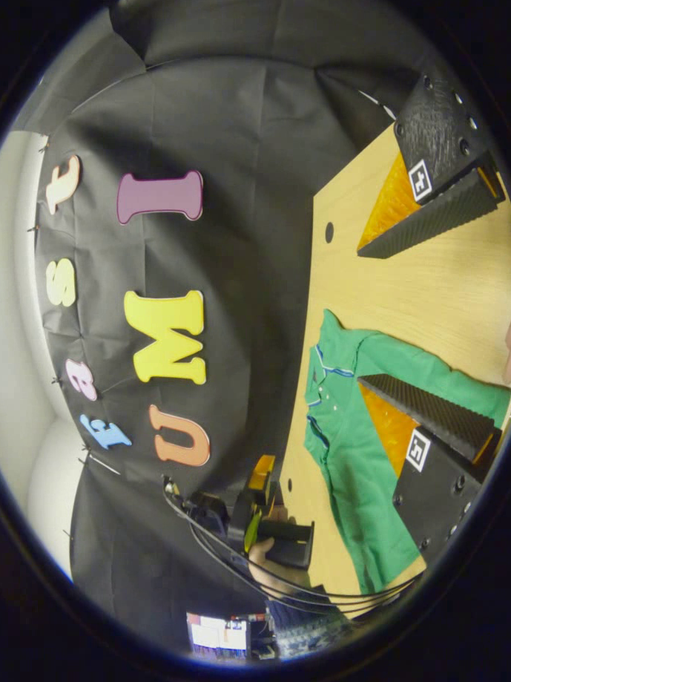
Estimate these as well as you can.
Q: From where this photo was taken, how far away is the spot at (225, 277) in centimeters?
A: 68.9cm.
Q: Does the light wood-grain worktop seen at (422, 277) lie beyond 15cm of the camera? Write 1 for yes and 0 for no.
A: 1
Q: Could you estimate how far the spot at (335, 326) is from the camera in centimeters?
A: 50.3cm.
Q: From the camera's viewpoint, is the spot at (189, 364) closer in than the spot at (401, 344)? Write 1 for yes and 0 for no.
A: 0
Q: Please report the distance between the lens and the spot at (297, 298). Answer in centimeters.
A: 75.5cm.
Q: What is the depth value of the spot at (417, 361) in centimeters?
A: 23.7cm.
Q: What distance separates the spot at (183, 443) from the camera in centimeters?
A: 92.5cm.
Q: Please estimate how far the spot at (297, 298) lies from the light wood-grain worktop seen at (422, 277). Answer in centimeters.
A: 54.1cm.
